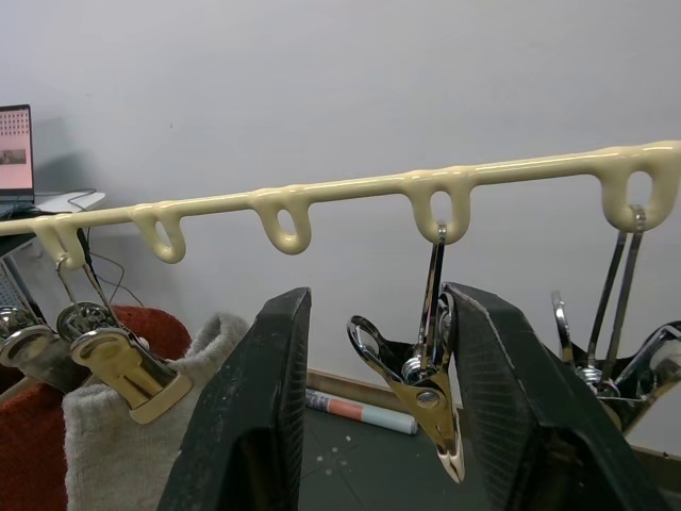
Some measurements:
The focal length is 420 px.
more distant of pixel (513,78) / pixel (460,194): pixel (513,78)
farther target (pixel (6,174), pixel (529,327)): pixel (6,174)
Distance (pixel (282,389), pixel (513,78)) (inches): 30.1
